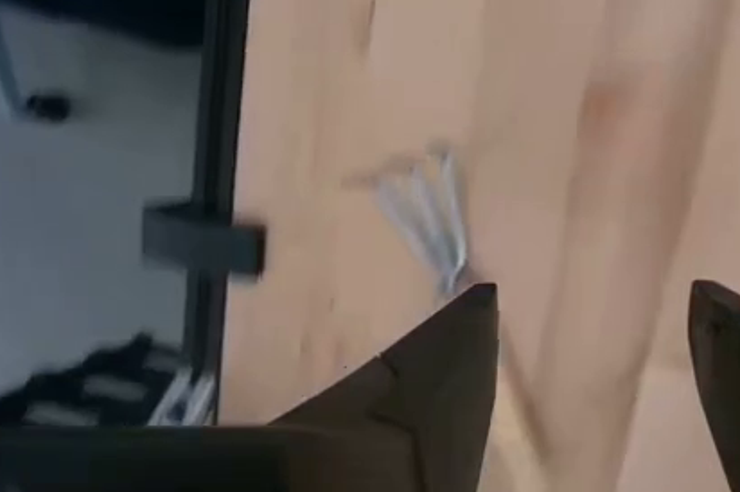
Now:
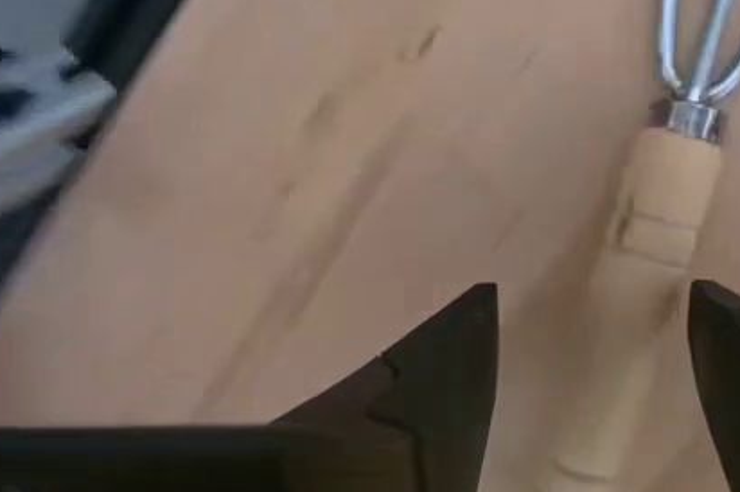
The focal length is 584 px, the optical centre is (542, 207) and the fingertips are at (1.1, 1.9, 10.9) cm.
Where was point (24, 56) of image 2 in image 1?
[173, 381]
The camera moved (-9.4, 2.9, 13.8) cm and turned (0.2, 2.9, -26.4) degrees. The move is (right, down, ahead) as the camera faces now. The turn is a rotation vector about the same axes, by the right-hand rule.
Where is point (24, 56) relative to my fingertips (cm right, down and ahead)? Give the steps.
Same point in image 1: (173, 381)
Lens distortion: small
With the camera's turn undone = (173, 381) rotated by (-0.2, -2.9, 26.4) degrees = (89, 194)
Parallax in y = 194 - 56 = 138 px
Pixels from centre = 194 - 207 = -13 px
Depth = (focal length * move down - pixels from centre * move ahead) / parallax = (584 * 2.9 - (-13) * 13.8) / 138 = (1693.6 - (-179.4)) / 138 = 1873 / 138 = 13.6 cm
Right of the camera: about -12.2 cm
Down from the camera: about -3.6 cm
Offset = (right, down, depth) - fingertips = (-12.2, -3.6, 13.6) - (1.1, 1.9, 10.9) = (-13.3, -5.5, 2.7) cm
Would closing now pinch that exact spot? no
